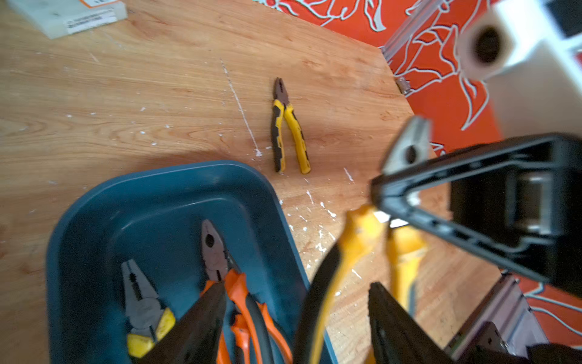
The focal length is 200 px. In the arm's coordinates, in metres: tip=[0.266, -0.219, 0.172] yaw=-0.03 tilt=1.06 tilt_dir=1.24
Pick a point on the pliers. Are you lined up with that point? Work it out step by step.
Pliers: pixel (282, 105)
Going straight down, the gripper lands at: (232, 296)
Offset right in the picture ≈ 0.047 m
Offset up in the picture ≈ 0.268 m
Picture right, in the arm's axes = (cos(yaw), sin(yaw)) = (cos(-0.03), sin(-0.03)) = (1.000, -0.030)
Picture up, in the arm's axes = (-sin(yaw), cos(yaw)) = (0.030, 1.000)
Move = offset right × picture right + offset up × picture up = 0.047 × (1.000, -0.030) + 0.268 × (0.030, 1.000) = (0.055, 0.267) m
Goal = tip + move = (0.266, -0.219) + (0.055, 0.267) = (0.321, 0.048) m
Distance to move = √(0.055² + 0.267²) = 0.273 m
Lined up (within 0.02 m)? 0.273 ≥ 0.02, so no
